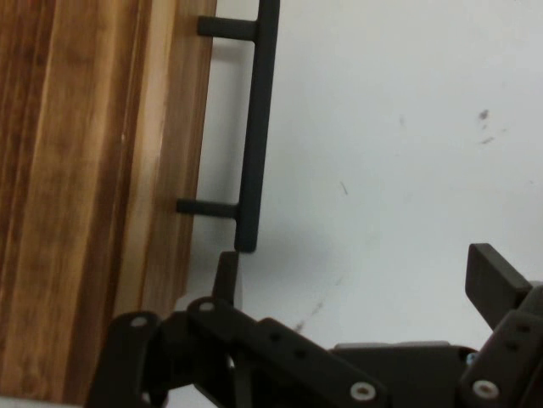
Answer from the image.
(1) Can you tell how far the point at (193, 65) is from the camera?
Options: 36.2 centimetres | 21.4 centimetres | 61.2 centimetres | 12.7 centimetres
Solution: 36.2 centimetres
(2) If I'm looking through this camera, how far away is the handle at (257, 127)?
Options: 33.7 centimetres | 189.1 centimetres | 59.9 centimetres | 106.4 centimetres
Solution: 33.7 centimetres
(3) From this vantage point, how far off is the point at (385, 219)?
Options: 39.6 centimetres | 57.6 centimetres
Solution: 39.6 centimetres
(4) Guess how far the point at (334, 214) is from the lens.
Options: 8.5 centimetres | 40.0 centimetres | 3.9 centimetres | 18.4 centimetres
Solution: 40.0 centimetres
